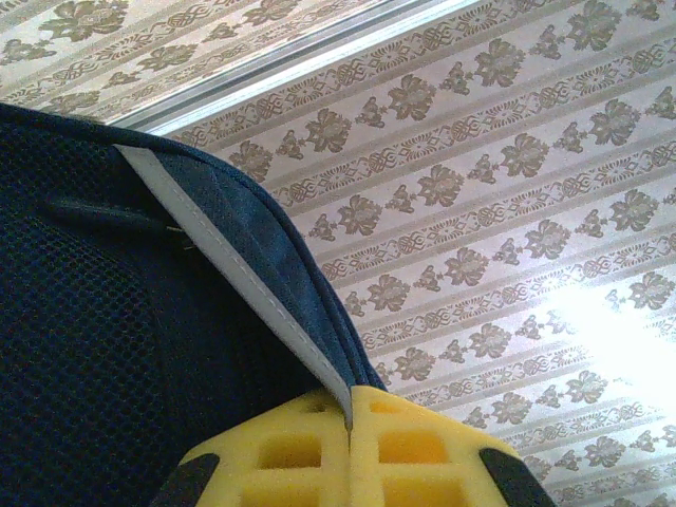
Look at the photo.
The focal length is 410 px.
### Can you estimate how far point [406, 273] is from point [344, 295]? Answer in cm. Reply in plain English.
roughly 11.1 cm

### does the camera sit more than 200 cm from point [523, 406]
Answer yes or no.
No.

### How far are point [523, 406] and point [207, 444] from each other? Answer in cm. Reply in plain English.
Somewhere around 79.5 cm.

